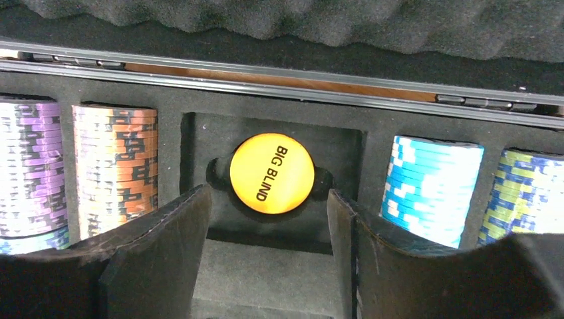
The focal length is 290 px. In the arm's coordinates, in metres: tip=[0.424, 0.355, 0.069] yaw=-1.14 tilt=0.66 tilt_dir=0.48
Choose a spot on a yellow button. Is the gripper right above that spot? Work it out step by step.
Yellow button: pixel (271, 169)
Going straight down, the gripper lands at: (269, 185)
Offset right in the image ≈ 0.001 m
Offset up in the image ≈ 0.009 m
Image right, in the arm's axes = (cos(yaw), sin(yaw)) = (cos(-1.14), sin(-1.14)) = (0.418, -0.909)
Image up, in the arm's axes = (-sin(yaw), cos(yaw)) = (0.909, 0.418)
Move = offset right × image right + offset up × image up = 0.001 × (0.418, -0.909) + 0.009 × (0.909, 0.418) = (0.009, 0.003) m
Target = tip + move = (0.424, 0.355) + (0.009, 0.003) = (0.433, 0.358) m
Length of the move = √(0.009² + 0.003²) = 0.009 m
Lined up (within 0.02 m)? 0.009 < 0.02, so yes
